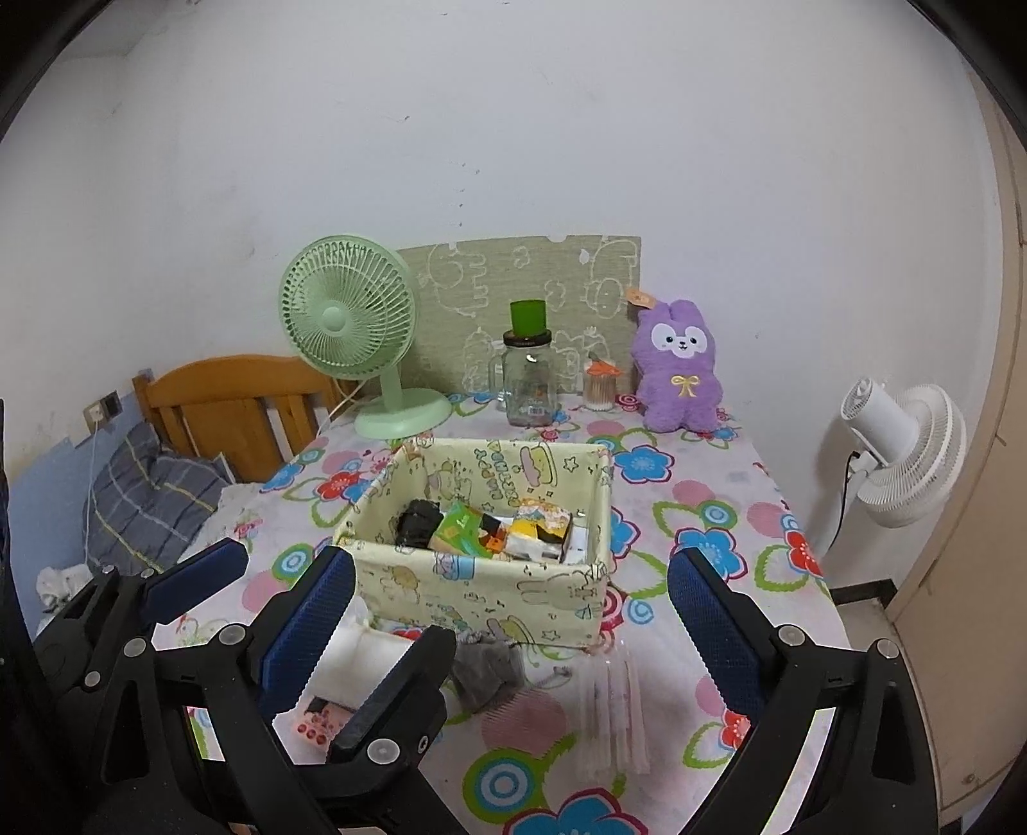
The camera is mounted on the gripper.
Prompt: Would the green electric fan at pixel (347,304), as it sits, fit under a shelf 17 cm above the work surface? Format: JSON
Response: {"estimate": false}

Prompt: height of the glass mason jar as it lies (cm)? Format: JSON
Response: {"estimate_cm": 12.6}

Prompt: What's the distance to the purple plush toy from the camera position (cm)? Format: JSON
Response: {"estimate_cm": 54.8}

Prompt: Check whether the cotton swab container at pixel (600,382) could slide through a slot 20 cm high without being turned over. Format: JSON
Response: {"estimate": true}

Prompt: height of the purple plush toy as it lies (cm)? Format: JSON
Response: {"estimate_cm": 15.5}

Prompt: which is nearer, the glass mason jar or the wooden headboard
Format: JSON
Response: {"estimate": "glass mason jar"}

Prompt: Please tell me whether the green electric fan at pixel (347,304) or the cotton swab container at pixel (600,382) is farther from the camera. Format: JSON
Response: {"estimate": "cotton swab container"}

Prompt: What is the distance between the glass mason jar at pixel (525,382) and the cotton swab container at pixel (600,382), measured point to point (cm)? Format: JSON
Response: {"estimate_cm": 12.6}

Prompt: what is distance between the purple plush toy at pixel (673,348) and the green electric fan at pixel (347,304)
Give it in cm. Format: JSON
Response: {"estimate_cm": 46.6}

